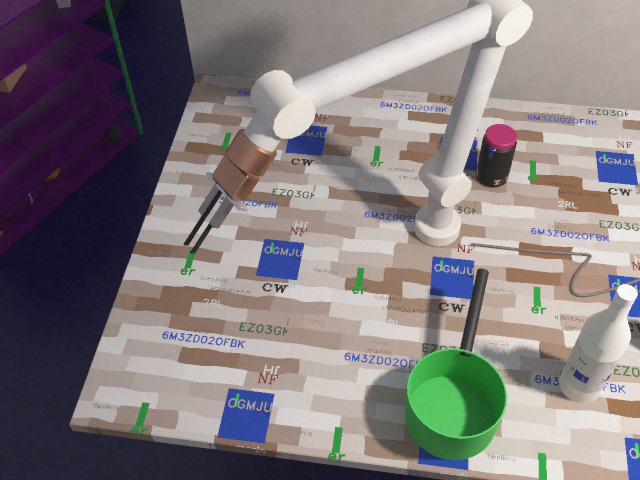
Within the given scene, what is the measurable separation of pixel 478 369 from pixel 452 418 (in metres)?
0.100

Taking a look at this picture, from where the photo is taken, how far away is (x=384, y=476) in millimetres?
2156

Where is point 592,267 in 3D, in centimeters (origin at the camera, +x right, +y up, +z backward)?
(56.1, -5.7, -162.2)

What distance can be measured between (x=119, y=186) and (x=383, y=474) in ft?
4.597

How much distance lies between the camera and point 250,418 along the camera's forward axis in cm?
142.5

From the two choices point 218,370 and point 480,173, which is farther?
point 480,173

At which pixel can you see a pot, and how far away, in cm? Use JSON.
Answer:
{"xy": [456, 394], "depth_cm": 144.4}

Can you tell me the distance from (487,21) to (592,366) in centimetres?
60.1

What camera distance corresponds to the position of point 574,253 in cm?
163.8

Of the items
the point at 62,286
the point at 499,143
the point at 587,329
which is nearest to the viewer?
the point at 587,329

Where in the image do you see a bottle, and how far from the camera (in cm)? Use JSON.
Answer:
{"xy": [598, 349], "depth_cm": 129.4}

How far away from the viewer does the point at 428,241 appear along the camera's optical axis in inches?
65.11

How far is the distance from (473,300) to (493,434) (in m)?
0.241

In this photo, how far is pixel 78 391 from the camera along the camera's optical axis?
2.331 meters

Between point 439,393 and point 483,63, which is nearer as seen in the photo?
point 483,63

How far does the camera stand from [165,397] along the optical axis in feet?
4.767

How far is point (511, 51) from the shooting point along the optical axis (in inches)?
72.09

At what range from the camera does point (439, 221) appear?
5.331 feet

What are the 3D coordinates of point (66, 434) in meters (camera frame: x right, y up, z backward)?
(-0.723, -0.555, -2.247)
